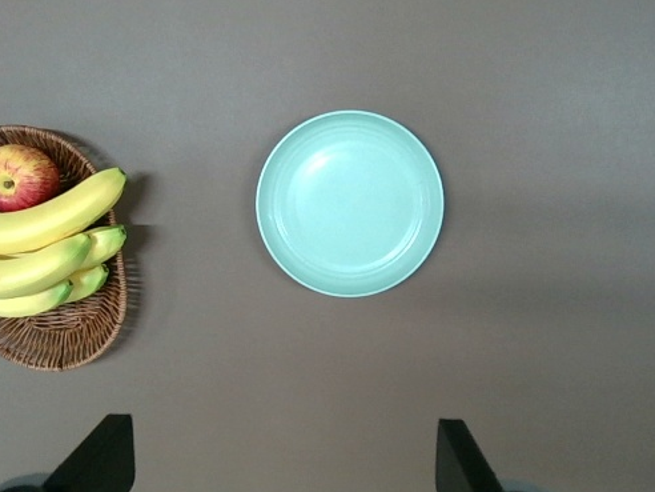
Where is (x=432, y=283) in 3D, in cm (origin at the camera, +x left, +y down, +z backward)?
(-11.8, 4.3, -58.7)

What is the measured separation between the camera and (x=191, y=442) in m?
0.639

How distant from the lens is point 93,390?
0.631 metres

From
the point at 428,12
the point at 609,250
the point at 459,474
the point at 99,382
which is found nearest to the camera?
the point at 459,474

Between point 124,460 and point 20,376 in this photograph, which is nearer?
point 124,460

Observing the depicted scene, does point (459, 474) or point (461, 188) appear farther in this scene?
point (461, 188)

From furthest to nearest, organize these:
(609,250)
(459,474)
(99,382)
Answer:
(99,382), (609,250), (459,474)

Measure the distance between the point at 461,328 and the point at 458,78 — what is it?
0.276 meters

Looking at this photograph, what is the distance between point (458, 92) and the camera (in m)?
0.549

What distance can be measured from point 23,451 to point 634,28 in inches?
34.14

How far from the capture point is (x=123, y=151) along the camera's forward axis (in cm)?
57.4

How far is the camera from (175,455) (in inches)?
25.37

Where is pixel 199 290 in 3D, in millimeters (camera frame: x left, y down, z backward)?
(151, 52, -601)

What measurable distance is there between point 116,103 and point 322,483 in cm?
51.4

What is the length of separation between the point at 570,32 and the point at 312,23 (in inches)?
10.47

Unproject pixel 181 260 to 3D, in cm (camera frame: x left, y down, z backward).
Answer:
(16.9, 1.7, -59.5)

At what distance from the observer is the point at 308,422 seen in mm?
626

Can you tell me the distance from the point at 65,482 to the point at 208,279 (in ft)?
1.616

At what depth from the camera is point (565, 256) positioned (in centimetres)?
57.5

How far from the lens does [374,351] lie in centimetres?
60.5

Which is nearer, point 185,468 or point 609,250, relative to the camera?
point 609,250

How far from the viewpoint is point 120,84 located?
560 millimetres

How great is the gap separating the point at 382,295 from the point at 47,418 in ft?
1.483
